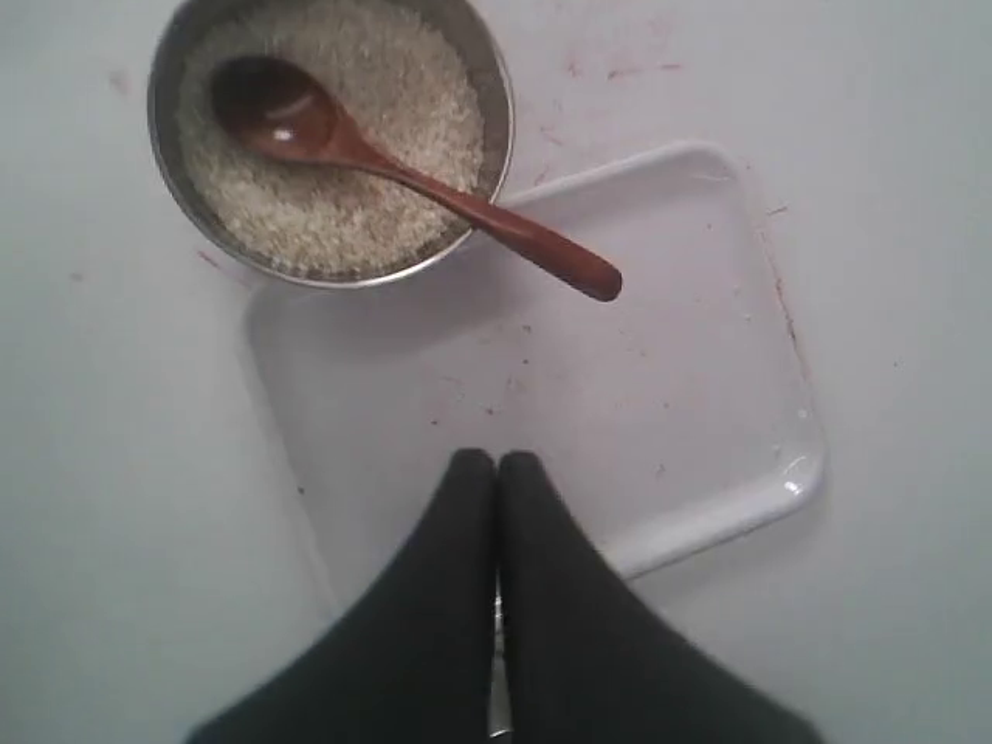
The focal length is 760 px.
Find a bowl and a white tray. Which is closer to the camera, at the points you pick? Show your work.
Bowl: pixel (456, 22), depth ≈ 32.3 cm
White tray: pixel (662, 403), depth ≈ 39.1 cm
Depths: 32.3 < 39.1
Closer: bowl
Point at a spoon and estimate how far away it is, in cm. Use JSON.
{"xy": [270, 104], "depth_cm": 31.5}
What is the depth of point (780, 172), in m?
0.408
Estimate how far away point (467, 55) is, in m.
0.328
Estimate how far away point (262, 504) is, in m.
0.354
